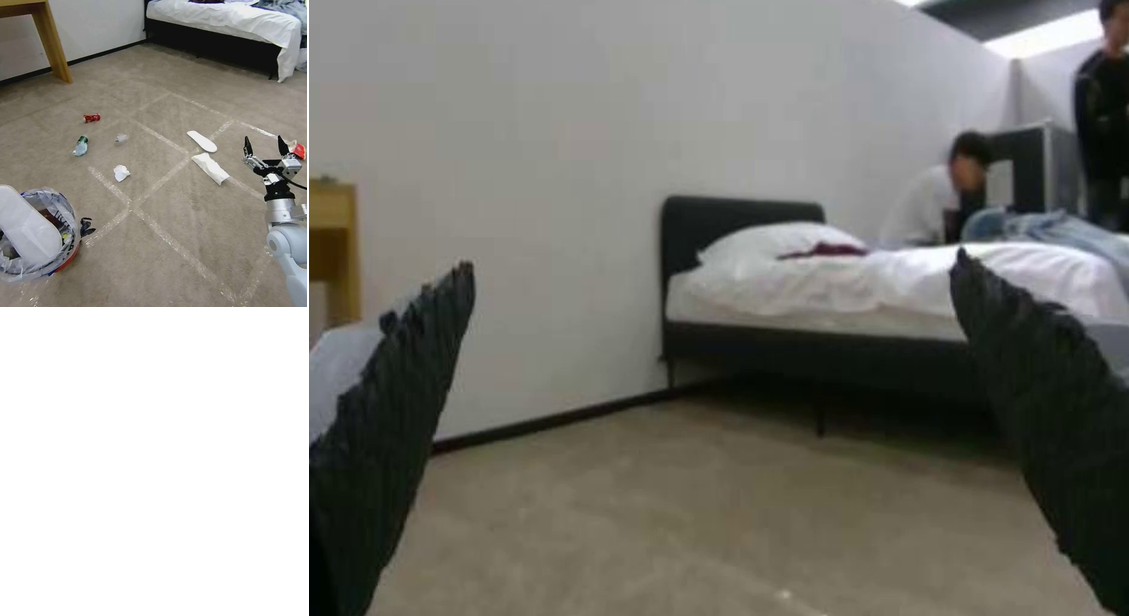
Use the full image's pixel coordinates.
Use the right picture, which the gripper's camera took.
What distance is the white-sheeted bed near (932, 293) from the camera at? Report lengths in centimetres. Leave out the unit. 210.1
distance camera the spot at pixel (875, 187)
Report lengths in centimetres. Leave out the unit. 465.7
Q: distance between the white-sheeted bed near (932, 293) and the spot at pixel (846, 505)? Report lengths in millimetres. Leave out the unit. 681
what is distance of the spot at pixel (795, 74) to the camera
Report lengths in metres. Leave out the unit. 3.963
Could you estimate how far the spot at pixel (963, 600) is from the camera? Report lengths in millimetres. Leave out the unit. 1293
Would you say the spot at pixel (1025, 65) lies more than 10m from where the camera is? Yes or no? no
